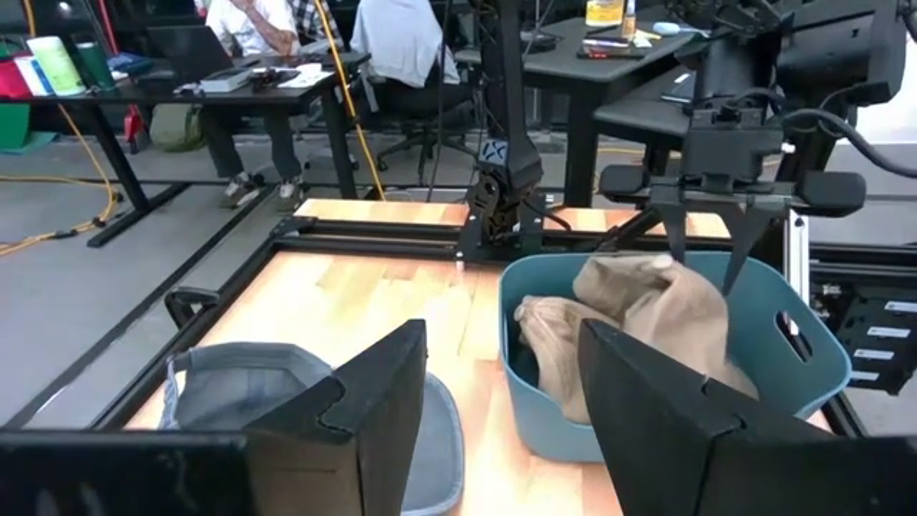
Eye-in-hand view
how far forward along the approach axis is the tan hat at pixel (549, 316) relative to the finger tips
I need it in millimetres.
About 308 millimetres
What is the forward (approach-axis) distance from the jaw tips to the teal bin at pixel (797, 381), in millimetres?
About 253 millimetres
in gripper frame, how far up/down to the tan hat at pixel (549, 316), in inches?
Down by 5.8 inches
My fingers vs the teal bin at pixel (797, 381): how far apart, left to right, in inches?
Right by 11.3 inches
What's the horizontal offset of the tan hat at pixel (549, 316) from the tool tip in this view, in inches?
Right by 2.8 inches
